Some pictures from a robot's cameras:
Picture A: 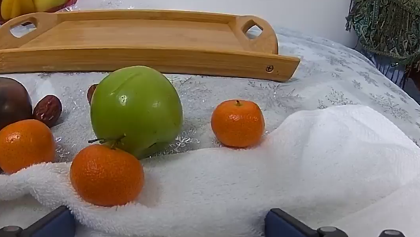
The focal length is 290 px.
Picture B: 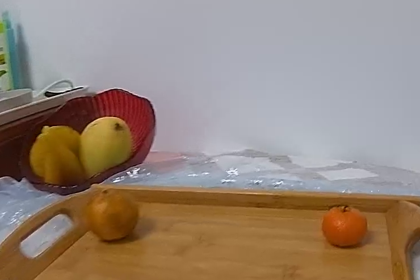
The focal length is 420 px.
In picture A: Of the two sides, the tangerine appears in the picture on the left.
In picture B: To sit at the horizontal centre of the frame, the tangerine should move left.
